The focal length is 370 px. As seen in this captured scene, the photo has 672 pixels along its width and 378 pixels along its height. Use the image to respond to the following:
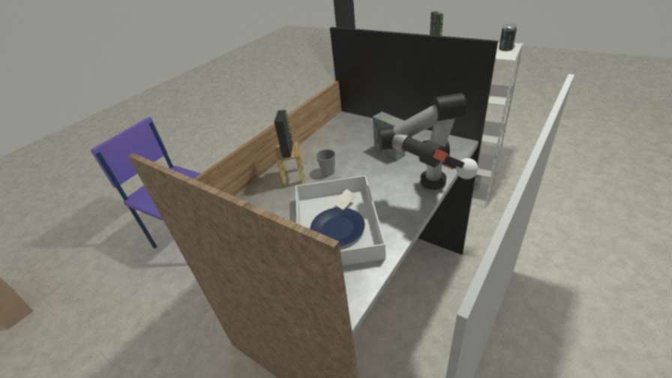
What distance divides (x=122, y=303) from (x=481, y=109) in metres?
2.366

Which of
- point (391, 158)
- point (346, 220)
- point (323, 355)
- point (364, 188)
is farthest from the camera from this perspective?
point (391, 158)

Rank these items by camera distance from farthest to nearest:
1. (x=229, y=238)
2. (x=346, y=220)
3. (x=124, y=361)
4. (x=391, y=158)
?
1. (x=124, y=361)
2. (x=391, y=158)
3. (x=346, y=220)
4. (x=229, y=238)

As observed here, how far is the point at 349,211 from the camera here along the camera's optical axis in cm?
148.1

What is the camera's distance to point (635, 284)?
203.2cm

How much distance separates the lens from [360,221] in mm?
1429

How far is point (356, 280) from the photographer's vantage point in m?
1.235

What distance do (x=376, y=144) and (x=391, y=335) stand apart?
1.014 m

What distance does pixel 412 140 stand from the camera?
1.299 m

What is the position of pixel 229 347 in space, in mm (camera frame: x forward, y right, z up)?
(1996, -577, -862)

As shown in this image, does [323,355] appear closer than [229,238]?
No

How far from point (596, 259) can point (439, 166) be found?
4.637ft

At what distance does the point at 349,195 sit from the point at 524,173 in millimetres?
699

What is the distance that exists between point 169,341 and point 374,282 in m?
1.461

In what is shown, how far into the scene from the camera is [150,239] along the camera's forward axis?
2.598 meters

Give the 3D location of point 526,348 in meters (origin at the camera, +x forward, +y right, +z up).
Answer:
(1.826, 0.949, -0.792)

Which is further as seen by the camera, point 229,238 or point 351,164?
point 351,164

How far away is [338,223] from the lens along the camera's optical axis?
1.444m

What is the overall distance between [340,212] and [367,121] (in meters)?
0.766

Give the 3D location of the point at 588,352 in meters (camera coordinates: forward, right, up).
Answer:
(1.781, 1.224, -0.791)

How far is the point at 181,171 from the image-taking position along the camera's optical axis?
2567 millimetres

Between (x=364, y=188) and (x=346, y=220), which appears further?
(x=364, y=188)

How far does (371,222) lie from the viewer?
4.715 ft
